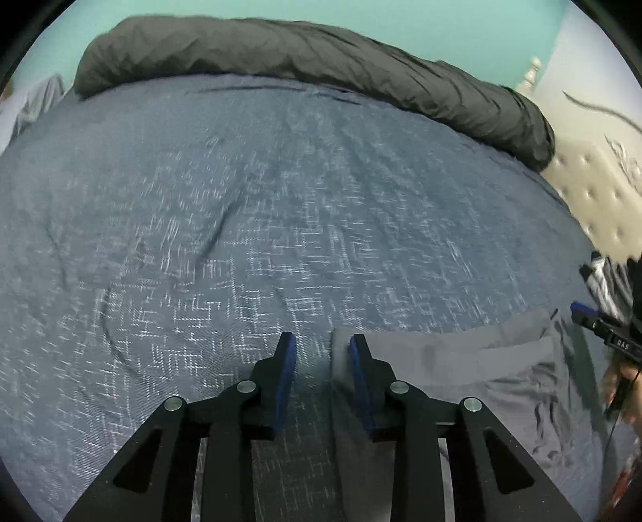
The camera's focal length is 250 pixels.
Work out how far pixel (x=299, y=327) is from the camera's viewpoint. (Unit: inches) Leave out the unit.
5.9

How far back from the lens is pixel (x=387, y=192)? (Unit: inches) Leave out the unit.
10.7

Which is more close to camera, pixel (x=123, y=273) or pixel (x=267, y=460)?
pixel (x=267, y=460)

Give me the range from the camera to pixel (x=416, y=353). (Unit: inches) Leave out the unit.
6.1

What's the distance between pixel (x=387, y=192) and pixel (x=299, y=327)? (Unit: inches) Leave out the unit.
7.9

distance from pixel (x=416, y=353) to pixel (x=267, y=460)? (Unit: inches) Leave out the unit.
4.6

